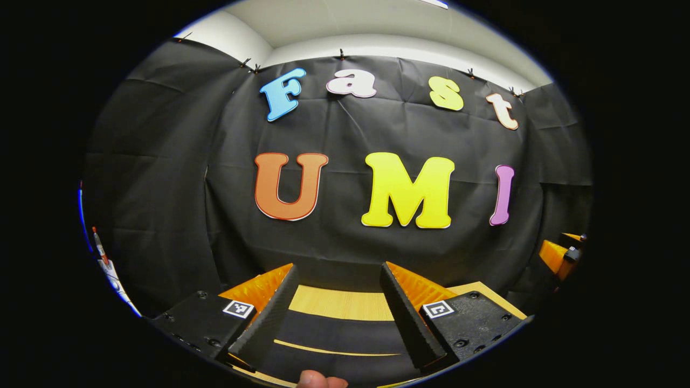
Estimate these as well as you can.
[INFO] the counter seen at (339, 302) camera distance (millimetres): 550
[INFO] point (364, 297) z-depth (millimetres): 594
[INFO] point (292, 120) camera depth (millimetres): 721
[INFO] depth at point (377, 150) (millimetres): 676
[INFO] lens-to-point (390, 170) distance (millimetres): 648
[INFO] point (233, 164) distance to camera (millimetres): 683
